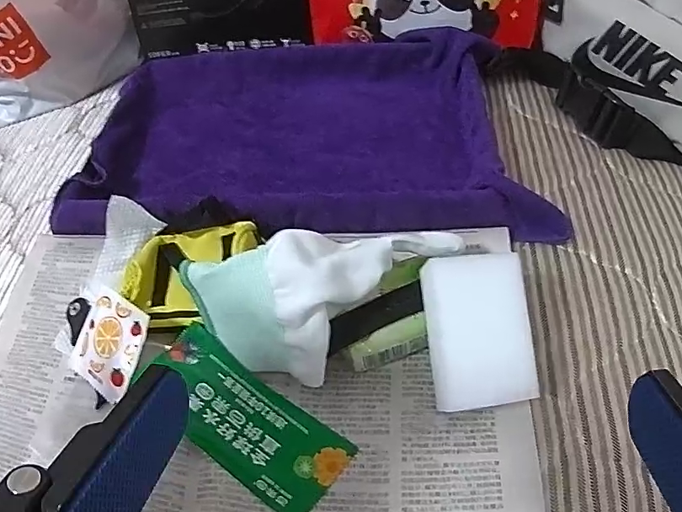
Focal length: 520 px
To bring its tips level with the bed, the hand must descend 154 millimeters.
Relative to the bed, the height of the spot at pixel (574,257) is 0 millimeters.
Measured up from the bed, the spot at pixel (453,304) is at 47 millimeters.
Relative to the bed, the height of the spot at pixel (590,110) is 25 millimeters.
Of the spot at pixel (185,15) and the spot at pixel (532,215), the spot at pixel (532,215) is lower.
